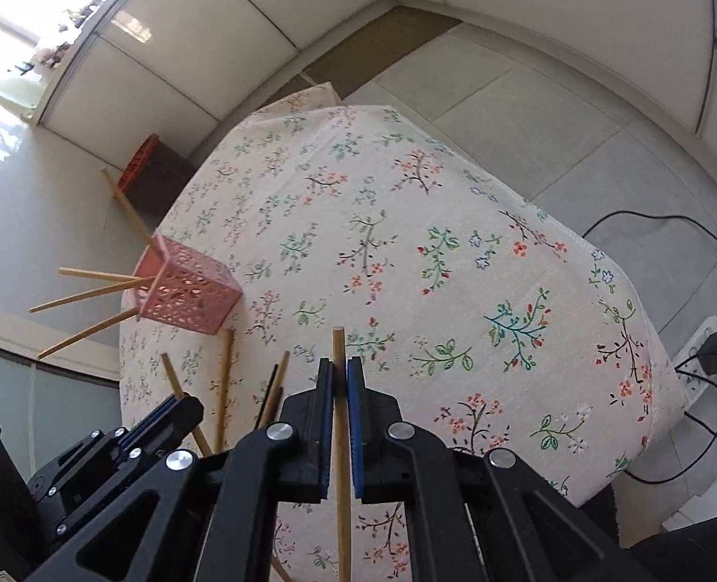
A string stretched from the spot at pixel 130,328 to the spot at pixel 522,408 would measure 0.622 metres.
Checking the spot at pixel 130,328 against the spot at pixel 522,408, the one with less depth is the spot at pixel 522,408.
Comparing the spot at pixel 351,178 and the spot at pixel 163,208, the smaller distance from the camera belongs to the spot at pixel 351,178.
